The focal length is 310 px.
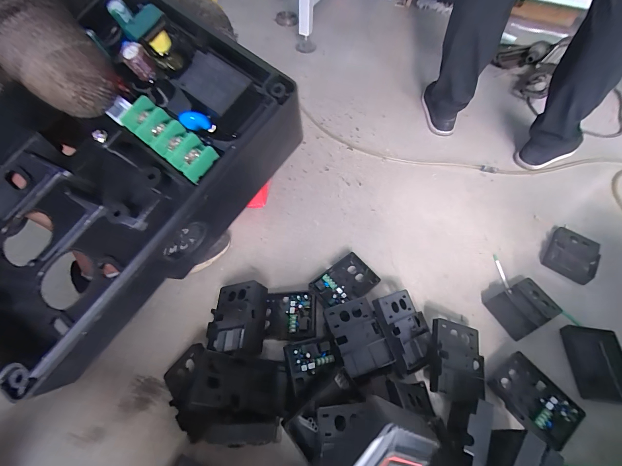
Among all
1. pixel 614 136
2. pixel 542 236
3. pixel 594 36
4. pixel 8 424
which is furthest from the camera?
pixel 614 136

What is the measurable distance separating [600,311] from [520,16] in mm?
1084

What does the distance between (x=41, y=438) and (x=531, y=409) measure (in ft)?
2.59

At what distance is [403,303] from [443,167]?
435mm

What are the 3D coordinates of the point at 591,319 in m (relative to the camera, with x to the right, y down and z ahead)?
(0.560, 0.172, 0.610)

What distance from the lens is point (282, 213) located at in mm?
727

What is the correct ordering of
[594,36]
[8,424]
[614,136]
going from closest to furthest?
[8,424]
[594,36]
[614,136]

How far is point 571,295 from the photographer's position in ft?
2.06

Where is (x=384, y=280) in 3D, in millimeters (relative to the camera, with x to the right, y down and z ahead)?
(154, 98, 635)

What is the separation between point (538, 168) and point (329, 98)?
61.3 cm

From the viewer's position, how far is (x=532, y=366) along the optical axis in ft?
1.79

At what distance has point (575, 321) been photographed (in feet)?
1.92

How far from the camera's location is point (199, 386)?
451 mm

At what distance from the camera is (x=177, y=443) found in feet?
1.58

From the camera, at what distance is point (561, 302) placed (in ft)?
2.07

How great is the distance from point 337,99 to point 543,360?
32.36 inches

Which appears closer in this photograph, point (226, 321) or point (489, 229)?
point (226, 321)

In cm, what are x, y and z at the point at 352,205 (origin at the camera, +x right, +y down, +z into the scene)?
(10.2, -6.8, 74.9)

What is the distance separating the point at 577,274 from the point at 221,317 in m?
0.72

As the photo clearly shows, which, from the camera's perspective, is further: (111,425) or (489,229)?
(489,229)

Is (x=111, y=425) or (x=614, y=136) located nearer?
(x=111, y=425)

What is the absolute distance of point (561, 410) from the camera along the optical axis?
489 millimetres

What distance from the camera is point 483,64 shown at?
0.73 m
